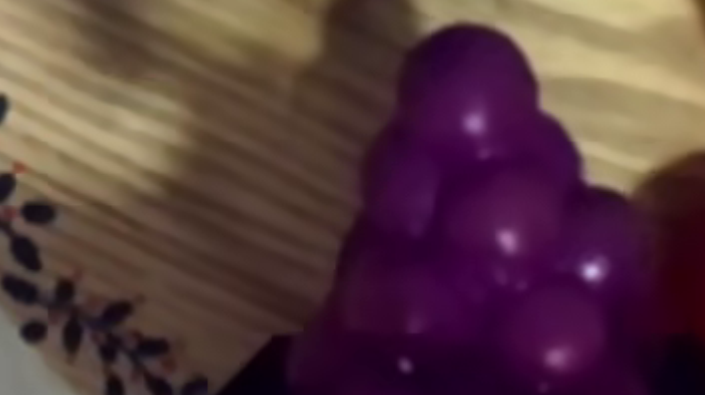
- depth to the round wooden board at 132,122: 156 millimeters
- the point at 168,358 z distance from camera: 172 millimeters
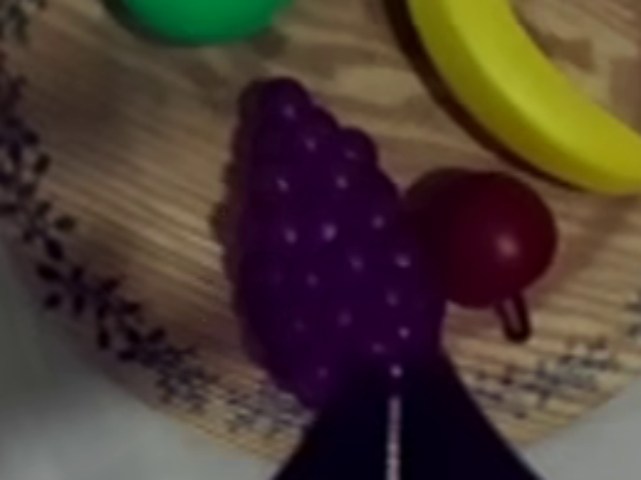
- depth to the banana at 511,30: 331 millimeters
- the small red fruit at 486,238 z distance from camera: 331 millimeters
